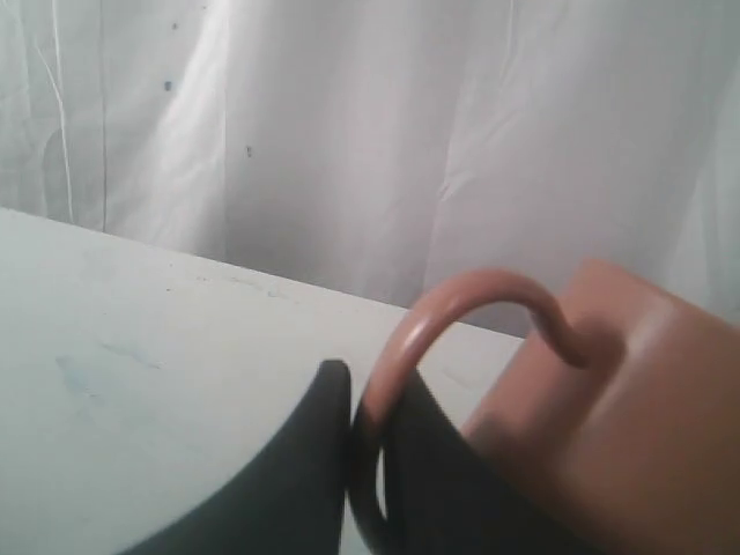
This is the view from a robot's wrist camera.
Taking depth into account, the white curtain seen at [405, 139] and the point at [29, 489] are 431 mm apart.
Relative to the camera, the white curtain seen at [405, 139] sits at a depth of 588 mm.
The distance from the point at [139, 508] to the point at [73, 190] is 534 mm.
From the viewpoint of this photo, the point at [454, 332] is 538 mm away.
